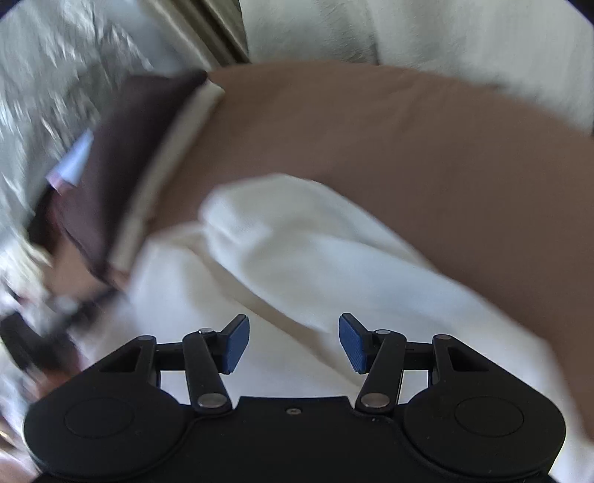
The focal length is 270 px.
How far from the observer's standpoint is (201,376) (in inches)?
2.61

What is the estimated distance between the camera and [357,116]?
32.1 centimetres

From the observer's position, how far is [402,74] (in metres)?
0.319

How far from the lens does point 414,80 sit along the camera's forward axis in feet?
1.006

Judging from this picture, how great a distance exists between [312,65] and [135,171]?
1.141 feet

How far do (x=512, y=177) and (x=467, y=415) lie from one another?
29.3cm

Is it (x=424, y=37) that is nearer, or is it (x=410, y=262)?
(x=410, y=262)

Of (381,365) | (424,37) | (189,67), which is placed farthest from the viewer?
(189,67)

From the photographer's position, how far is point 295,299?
23.8 cm

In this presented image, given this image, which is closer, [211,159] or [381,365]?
[381,365]

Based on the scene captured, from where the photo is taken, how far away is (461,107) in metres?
0.266

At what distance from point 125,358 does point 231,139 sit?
40.4 centimetres

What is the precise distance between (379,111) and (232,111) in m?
0.266

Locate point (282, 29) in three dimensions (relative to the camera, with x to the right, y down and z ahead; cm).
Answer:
(-2.5, -58.7, 52.9)

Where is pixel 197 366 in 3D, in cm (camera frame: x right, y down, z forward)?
(-2.7, 3.1, 7.2)

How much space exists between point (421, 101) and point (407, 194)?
0.149 m

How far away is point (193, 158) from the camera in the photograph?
0.433 metres

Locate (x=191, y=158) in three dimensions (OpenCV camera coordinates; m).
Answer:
(-0.177, -0.171, 0.436)

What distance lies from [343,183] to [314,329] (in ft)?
0.534

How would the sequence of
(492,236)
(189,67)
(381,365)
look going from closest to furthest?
(381,365) → (492,236) → (189,67)

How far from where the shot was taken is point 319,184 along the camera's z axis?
283mm

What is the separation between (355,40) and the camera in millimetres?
467

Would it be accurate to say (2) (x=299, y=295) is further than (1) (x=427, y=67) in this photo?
No
